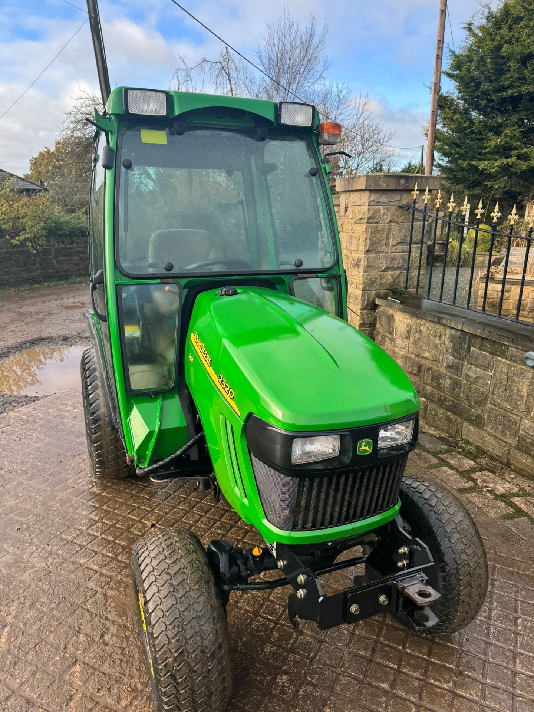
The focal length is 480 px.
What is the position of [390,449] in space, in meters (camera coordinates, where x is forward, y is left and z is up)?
(1.76, -0.46, -0.35)

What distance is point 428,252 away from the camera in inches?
282

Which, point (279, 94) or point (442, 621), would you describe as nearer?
point (442, 621)

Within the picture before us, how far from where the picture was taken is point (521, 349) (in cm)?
351

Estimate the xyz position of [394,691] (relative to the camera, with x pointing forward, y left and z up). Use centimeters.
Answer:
(206, -55, -145)

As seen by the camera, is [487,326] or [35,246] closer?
[487,326]

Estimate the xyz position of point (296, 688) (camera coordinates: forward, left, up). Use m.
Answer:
(2.07, -0.13, -1.45)

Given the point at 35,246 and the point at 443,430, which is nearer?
the point at 443,430

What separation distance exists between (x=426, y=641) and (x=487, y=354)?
2.30 m

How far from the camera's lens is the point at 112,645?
7.59 ft

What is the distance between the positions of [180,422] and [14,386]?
4206mm

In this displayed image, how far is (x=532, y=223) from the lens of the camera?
11.2ft

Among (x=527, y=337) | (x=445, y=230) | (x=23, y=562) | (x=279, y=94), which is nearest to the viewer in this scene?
(x=23, y=562)

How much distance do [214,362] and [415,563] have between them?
1.18 meters

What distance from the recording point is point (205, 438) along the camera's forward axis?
2.43 meters

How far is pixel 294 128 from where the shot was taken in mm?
2799

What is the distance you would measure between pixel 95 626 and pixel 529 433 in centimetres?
313

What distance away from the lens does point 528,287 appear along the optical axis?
4566 millimetres

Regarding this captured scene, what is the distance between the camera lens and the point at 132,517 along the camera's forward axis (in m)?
3.26

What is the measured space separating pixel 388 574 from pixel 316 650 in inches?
25.0

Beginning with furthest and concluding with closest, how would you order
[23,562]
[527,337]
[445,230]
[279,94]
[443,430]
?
1. [279,94]
2. [445,230]
3. [443,430]
4. [527,337]
5. [23,562]

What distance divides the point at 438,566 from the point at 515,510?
4.88ft

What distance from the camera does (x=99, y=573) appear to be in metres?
2.77
